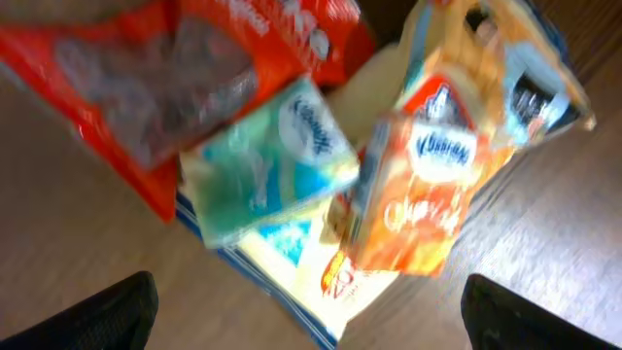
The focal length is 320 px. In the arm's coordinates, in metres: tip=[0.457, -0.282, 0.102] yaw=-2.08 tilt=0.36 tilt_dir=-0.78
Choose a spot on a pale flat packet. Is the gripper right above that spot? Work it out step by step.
Pale flat packet: at (321, 267)
Going straight down, the gripper lands at: (294, 230)
Error right in the picture ≈ 0.015 m
Error up in the picture ≈ -0.023 m
Picture right, in the arm's axes = (cos(yaw), sin(yaw)) = (cos(-2.08), sin(-2.08)) = (-0.487, -0.873)
Picture up, in the arm's axes = (-sin(yaw), cos(yaw)) = (0.873, -0.487)
Move = error right × picture right + error up × picture up = 0.015 × (-0.487, -0.873) + (-0.023) × (0.873, -0.487) = (-0.027, -0.002) m
Target = tip + move = (0.457, -0.282) + (-0.027, -0.002) = (0.430, -0.284) m
Distance to move = √((-0.027)² + (-0.002)²) = 0.027 m
Lined up (within 0.02 m)? 0.027 ≥ 0.02, so no
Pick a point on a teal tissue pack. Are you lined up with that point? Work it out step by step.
Teal tissue pack: at (272, 155)
Going straight down, the gripper lands at: (294, 230)
Error right in the picture ≈ -0.011 m
Error up in the picture ≈ 0.040 m
Picture right, in the arm's axes = (cos(yaw), sin(yaw)) = (cos(-2.08), sin(-2.08)) = (-0.487, -0.873)
Picture up, in the arm's axes = (-sin(yaw), cos(yaw)) = (0.873, -0.487)
Move = error right × picture right + error up × picture up = -0.011 × (-0.487, -0.873) + 0.040 × (0.873, -0.487) = (0.040, -0.010) m
Target = tip + move = (0.457, -0.282) + (0.040, -0.010) = (0.497, -0.292) m
Distance to move = √(0.040² + (-0.010)²) = 0.041 m
Lined up (within 0.02 m)? 0.041 ≥ 0.02, so no
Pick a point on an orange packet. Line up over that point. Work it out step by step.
Orange packet: at (427, 185)
Going straight down, the gripper lands at: (294, 230)
Error right in the picture ≈ 0.059 m
Error up in the picture ≈ 0.026 m
Picture right, in the arm's axes = (cos(yaw), sin(yaw)) = (cos(-2.08), sin(-2.08)) = (-0.487, -0.873)
Picture up, in the arm's axes = (-sin(yaw), cos(yaw)) = (0.873, -0.487)
Move = error right × picture right + error up × picture up = 0.059 × (-0.487, -0.873) + 0.026 × (0.873, -0.487) = (-0.006, -0.064) m
Target = tip + move = (0.457, -0.282) + (-0.006, -0.064) = (0.451, -0.346) m
Distance to move = √((-0.006)² + (-0.064)²) = 0.064 m
Already lined up (within 0.02 m)? 0.064 ≥ 0.02, so no
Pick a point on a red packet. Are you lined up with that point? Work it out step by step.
Red packet: at (146, 79)
Going straight down, the gripper lands at: (294, 230)
Error right in the picture ≈ -0.066 m
Error up in the picture ≈ 0.073 m
Picture right, in the arm's axes = (cos(yaw), sin(yaw)) = (cos(-2.08), sin(-2.08)) = (-0.487, -0.873)
Picture up, in the arm's axes = (-sin(yaw), cos(yaw)) = (0.873, -0.487)
Move = error right × picture right + error up × picture up = -0.066 × (-0.487, -0.873) + 0.073 × (0.873, -0.487) = (0.096, 0.022) m
Target = tip + move = (0.457, -0.282) + (0.096, 0.022) = (0.553, -0.260) m
Distance to move = √(0.096² + 0.022²) = 0.098 m
Lined up (within 0.02 m)? 0.098 ≥ 0.02, so no
